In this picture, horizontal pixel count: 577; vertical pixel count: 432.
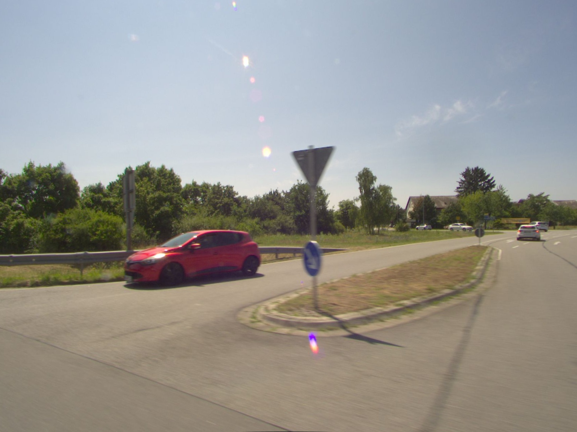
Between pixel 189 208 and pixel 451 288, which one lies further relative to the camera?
pixel 189 208

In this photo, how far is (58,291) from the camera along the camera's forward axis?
8.84 m

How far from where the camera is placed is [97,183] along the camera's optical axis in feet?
150

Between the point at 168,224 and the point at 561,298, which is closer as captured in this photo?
the point at 561,298

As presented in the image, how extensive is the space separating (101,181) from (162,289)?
43.2 metres

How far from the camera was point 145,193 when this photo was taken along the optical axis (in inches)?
1470

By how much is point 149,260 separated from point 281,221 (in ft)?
149

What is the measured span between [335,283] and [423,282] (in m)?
2.23

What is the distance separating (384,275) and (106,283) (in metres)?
7.90

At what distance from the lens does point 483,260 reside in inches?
594

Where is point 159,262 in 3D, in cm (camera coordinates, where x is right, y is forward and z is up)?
(-327, 893, -115)

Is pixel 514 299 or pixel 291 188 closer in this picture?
pixel 514 299

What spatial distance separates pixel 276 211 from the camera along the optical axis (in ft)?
194

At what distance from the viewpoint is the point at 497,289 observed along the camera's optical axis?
8780 millimetres

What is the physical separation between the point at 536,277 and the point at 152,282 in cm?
1118

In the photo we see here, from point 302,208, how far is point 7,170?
37.3 m

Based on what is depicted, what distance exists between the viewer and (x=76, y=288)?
9238 mm

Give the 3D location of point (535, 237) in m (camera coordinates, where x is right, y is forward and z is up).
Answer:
(22.35, 32.26, -1.84)

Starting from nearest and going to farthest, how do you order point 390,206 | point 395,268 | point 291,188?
point 395,268 < point 390,206 < point 291,188

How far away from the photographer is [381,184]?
2160 inches

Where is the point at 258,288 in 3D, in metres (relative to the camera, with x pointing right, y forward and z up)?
(-0.74, 8.70, -1.73)

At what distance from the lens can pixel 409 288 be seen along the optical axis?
26.2 ft

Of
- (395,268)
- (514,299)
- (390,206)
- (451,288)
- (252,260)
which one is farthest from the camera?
(390,206)
